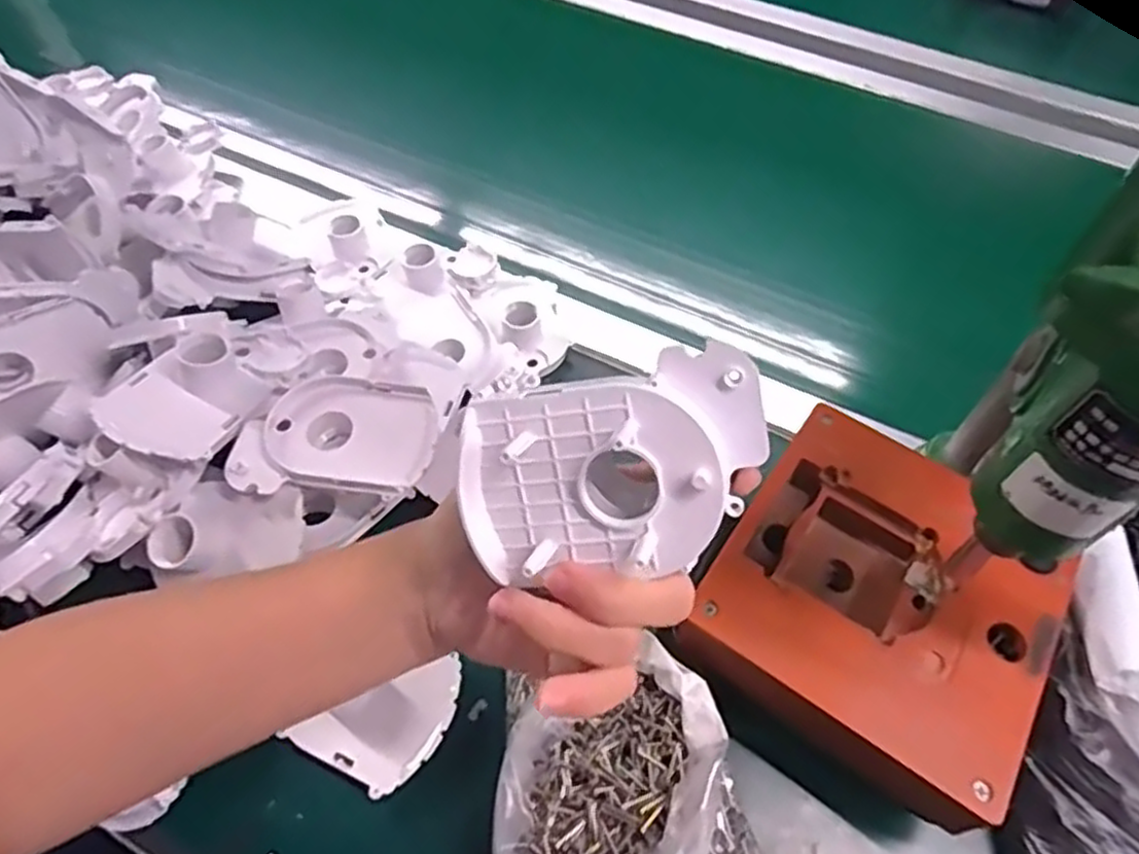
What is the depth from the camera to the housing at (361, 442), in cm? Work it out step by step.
Edge pixels: (264, 421), (435, 449)
Actual size parallel to the image plane ≈ 9.6 cm
Apparent size = √((435 - 264)² + (449 - 421)²) = 173 px
Focal length ≈ 730 px
Depth = focal length × actual size / apparent size = 730 × 9.6 / 173 = 40.5 cm
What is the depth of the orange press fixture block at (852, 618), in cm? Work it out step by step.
Edge pixels: (723, 543), (1028, 744)
Actual size parallel to the image plane ≈ 18.5 cm
Apparent size = √((1028 - 723)² + (744 - 543)²) = 365 px
Depth = focal length × actual size / apparent size = 730 × 18.5 / 365 = 37.0 cm
